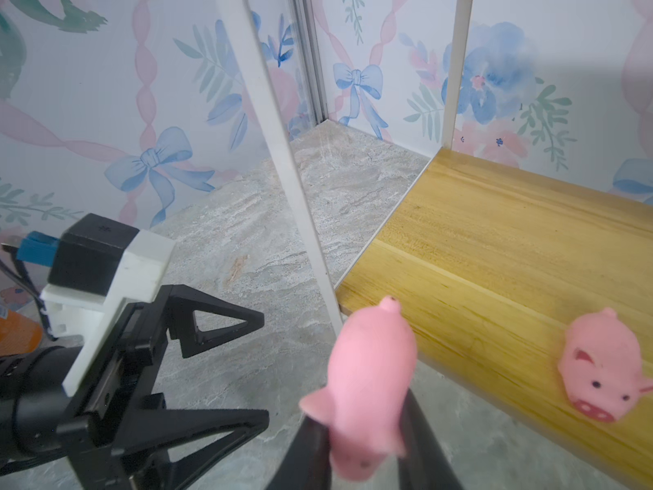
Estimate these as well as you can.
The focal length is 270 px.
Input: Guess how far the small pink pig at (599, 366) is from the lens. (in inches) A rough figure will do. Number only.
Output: 5
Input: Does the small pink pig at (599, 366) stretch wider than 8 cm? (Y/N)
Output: N
